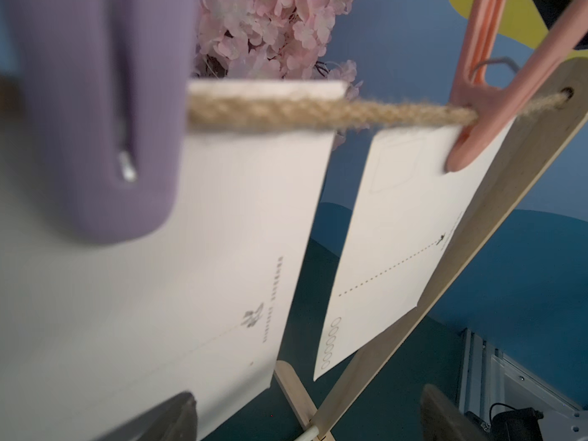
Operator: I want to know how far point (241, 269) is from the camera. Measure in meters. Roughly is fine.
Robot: ~0.08 m
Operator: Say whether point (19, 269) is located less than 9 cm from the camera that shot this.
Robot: Yes
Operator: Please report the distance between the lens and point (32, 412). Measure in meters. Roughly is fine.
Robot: ~0.07 m
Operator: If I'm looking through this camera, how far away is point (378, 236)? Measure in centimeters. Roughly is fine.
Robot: ~11 cm
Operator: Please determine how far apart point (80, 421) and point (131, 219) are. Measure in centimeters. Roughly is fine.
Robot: ~6 cm
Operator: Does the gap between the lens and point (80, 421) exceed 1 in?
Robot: Yes
